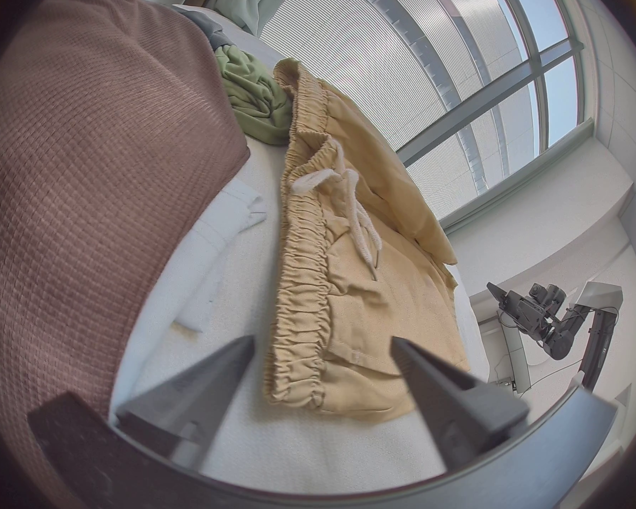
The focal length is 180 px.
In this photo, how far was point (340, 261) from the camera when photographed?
12.5 cm

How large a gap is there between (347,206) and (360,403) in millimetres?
129

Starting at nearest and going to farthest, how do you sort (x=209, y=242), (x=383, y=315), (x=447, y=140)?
(x=209, y=242)
(x=383, y=315)
(x=447, y=140)

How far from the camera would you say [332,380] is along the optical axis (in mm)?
82

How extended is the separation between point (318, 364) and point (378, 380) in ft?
0.161

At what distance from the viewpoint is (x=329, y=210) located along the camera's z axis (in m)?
0.138

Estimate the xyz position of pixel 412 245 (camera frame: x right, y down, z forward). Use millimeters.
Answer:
(152, -14, 277)

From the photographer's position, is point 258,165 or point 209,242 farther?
point 258,165

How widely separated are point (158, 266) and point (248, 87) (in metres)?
0.161

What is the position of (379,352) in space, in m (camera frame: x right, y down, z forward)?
(0.041, 0.066, 0.112)

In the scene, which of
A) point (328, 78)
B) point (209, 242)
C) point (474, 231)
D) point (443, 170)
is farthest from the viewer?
point (474, 231)

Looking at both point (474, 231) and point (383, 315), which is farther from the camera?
point (474, 231)

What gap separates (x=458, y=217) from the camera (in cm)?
163.0

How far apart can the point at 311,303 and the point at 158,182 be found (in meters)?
0.086

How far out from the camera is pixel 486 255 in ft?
4.830

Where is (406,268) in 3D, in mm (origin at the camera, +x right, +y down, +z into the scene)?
(118, 20, 232)

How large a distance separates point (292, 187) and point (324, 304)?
0.076 metres

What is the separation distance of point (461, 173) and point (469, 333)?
1578 millimetres

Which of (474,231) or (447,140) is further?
(474,231)

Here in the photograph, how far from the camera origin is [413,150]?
1.191 m

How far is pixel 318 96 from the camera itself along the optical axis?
0.134 metres

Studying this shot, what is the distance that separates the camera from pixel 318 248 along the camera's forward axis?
116 millimetres

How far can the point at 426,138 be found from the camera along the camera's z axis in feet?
3.640
